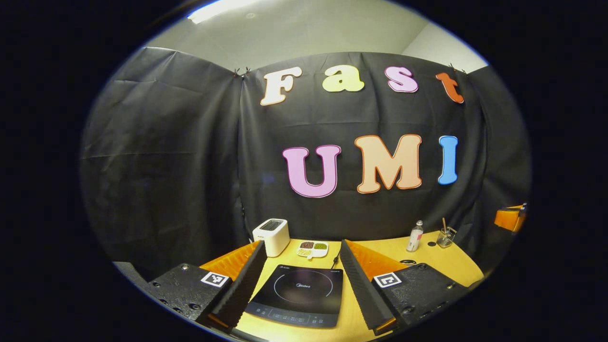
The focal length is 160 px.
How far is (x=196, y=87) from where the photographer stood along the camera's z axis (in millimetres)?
569

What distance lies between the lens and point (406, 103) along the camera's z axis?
0.602 m

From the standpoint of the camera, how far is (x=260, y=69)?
86.2 centimetres

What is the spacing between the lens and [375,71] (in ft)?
2.077

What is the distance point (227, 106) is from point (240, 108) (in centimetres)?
11.4

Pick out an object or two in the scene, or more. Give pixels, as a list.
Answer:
- induction cooktop (298, 295)

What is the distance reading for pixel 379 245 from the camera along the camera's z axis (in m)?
0.642

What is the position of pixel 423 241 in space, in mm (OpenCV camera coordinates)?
(642, 423, 547)

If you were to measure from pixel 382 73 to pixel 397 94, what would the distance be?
0.583ft

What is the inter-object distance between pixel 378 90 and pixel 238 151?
92.8cm

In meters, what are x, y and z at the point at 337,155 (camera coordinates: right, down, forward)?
(0.160, -0.087, 0.726)

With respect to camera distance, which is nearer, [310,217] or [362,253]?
[362,253]

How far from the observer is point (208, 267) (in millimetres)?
76

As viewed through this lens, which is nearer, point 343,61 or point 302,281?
point 302,281

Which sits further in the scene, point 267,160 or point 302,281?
point 267,160

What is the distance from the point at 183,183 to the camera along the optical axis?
0.551m

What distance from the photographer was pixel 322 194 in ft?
2.526

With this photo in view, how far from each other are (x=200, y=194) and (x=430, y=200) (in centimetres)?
120.2
